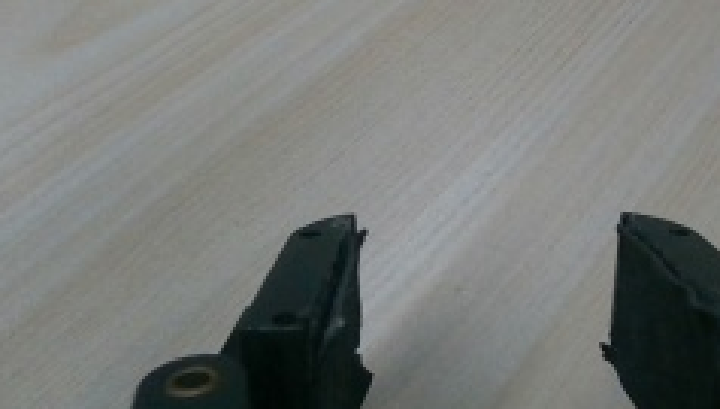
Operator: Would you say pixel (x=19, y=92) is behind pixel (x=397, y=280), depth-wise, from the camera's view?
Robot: yes
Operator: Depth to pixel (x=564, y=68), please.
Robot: 16.9 cm
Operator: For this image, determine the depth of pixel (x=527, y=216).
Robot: 14.6 cm
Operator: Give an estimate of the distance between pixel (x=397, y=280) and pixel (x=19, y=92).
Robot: 9.9 cm
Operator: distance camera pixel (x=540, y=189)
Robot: 15.0 cm
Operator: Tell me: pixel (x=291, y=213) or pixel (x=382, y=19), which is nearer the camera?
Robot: pixel (x=291, y=213)
